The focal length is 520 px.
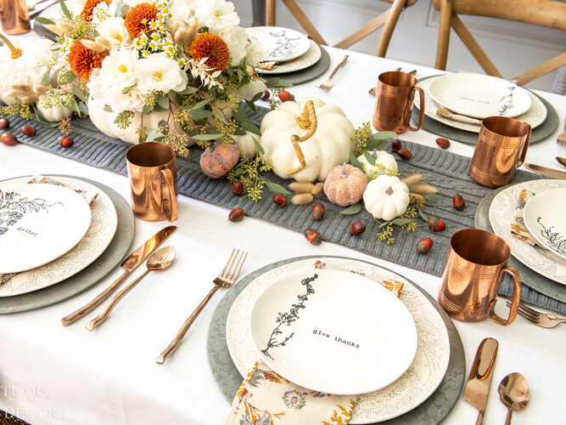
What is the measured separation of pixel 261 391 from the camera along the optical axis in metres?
0.58

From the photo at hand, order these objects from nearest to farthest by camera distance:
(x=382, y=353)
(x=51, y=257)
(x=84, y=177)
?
(x=382, y=353) → (x=51, y=257) → (x=84, y=177)

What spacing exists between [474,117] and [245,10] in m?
2.41

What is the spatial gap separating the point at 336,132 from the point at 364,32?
0.95 m

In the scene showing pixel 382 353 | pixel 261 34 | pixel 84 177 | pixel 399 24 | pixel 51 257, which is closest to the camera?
pixel 382 353

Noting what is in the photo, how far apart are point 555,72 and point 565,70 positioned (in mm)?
285

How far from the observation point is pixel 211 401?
23.6 inches

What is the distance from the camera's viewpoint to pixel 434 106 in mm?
1227

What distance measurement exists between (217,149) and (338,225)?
27 centimetres

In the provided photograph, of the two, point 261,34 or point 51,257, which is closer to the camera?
point 51,257

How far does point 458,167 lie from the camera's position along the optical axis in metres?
1.05

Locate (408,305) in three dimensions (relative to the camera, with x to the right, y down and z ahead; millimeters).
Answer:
(171, 127, 711)

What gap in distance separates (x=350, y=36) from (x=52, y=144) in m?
1.14

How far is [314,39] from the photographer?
1678mm

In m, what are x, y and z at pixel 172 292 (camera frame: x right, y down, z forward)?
(-0.16, 0.12, 0.75)

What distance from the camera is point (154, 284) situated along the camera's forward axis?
761mm

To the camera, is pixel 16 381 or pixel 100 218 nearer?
pixel 16 381

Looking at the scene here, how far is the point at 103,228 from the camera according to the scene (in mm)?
834

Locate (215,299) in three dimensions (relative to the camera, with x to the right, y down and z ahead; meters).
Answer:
(-0.10, 0.12, 0.74)

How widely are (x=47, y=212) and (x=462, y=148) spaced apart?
0.83 meters

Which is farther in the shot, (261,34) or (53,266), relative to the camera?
(261,34)

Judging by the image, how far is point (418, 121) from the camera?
114cm

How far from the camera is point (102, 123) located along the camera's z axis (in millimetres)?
1060
